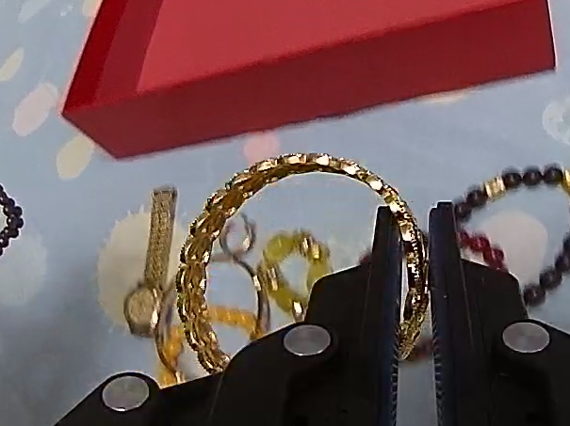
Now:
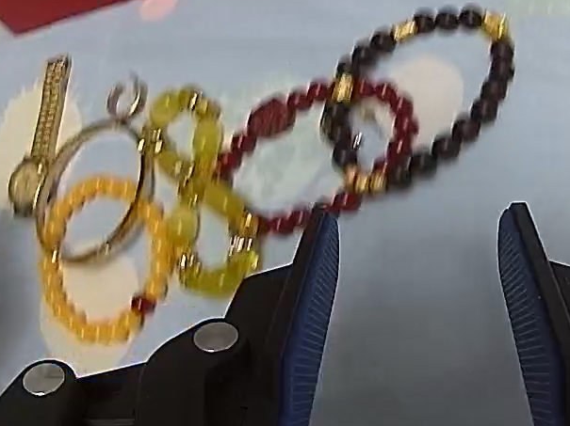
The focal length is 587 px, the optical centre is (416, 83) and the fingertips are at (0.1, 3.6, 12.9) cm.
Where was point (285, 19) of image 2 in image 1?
[385, 171]
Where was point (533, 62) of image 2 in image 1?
out of view
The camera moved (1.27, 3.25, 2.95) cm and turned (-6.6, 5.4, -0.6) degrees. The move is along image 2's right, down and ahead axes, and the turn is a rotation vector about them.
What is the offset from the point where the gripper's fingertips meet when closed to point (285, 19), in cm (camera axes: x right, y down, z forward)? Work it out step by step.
In image 1: (385, 171)
Lens distortion: small
Without the rotation = (385, 171) rotated by (6.6, -5.4, 0.6) degrees = (329, 103)
Parallax in y = 103 - 19 = 84 px
Pixels from centre = 103 - 83 = 20 px
Depth = (focal length * move down - pixels from centre * move ahead) / parallax = (587 * 3.25 - 20 * 2.95) / 84 = (1907.75 - 59) / 84 = 1848.75 / 84 = 22.0 cm
Right of the camera = (x - centre x) * depth / focal length = (285 - 416) * 22.0 / 587 = -4.9 cm
Down from the camera = (y - centre y) * depth / focal length = (19 - 83) * 22.0 / 587 = -2.4 cm
From the fingertips = (right, down, depth) - fingertips = (-4.9, -2.4, 22.0) - (0.1, 3.6, 12.9) = (-5.0, -6.0, 9.1) cm
Between the fingers? no
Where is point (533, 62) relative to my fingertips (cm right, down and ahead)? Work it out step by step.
In image 1: out of view, so can't triangulate
Estimated depth: about 18.8 cm
Right of the camera = (x - centre x) * depth / focal length = (533 - 416) * 18.8 / 587 = 3.7 cm
Down from the camera = (y - centre y) * depth / focal length = (62 - 83) * 18.8 / 587 = -0.7 cm
From the fingertips = (right, down, depth) - fingertips = (3.7, -0.7, 18.8) - (0.1, 3.6, 12.9) = (3.6, -4.3, 5.9) cm
Between the fingers? no
